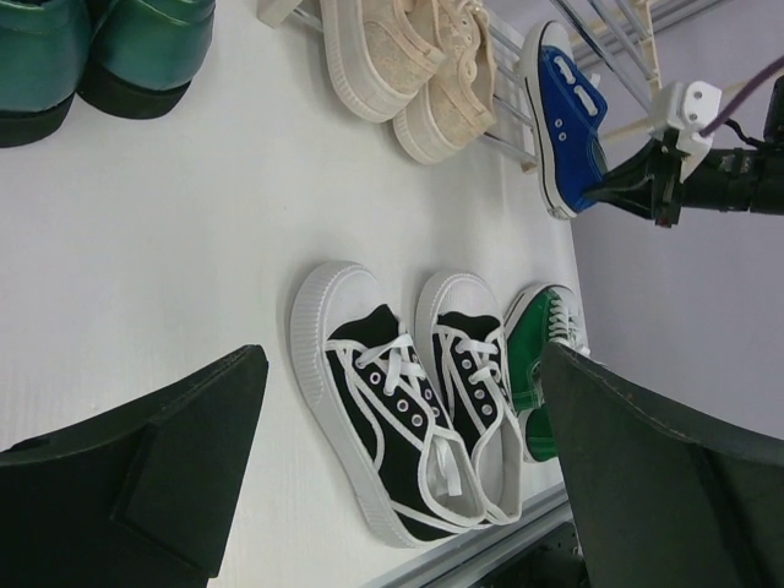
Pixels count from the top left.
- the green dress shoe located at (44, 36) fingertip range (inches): 8.5
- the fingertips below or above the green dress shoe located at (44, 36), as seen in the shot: below
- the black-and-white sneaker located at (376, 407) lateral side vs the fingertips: left
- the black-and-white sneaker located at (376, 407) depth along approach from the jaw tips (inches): 3.4
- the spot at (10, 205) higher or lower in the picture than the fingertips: higher
